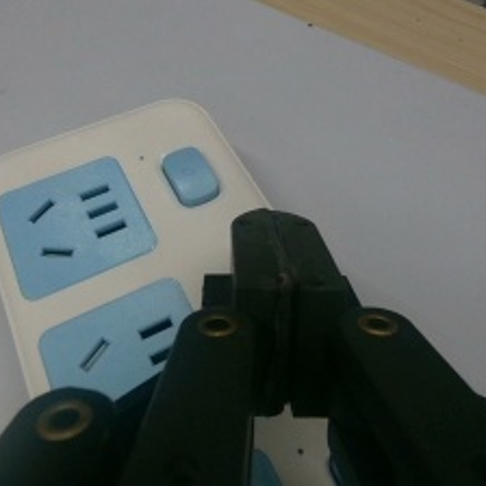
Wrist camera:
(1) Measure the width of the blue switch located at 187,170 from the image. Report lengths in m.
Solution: approx. 0.011 meters
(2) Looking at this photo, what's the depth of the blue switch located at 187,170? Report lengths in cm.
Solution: approx. 12.7 centimeters
